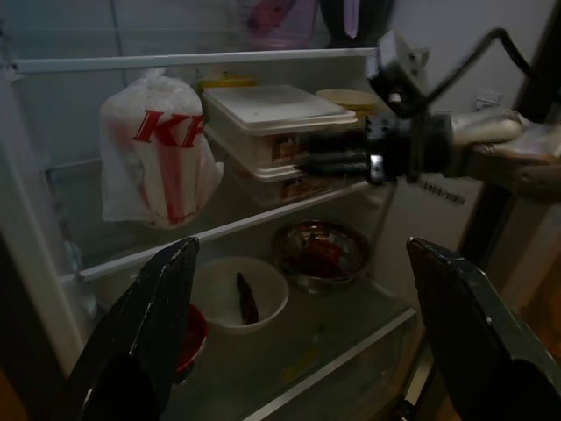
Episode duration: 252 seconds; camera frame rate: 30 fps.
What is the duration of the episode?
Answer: The episode lasts 252 seconds.
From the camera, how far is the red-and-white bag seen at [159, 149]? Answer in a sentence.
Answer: That's 0.35 m.
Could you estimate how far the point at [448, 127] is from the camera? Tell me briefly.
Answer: 0.27 m from the camera.
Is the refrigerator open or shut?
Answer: Open
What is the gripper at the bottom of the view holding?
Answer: The gripper isn't holding anything; its jaws are apart and empty.
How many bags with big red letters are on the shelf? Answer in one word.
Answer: One
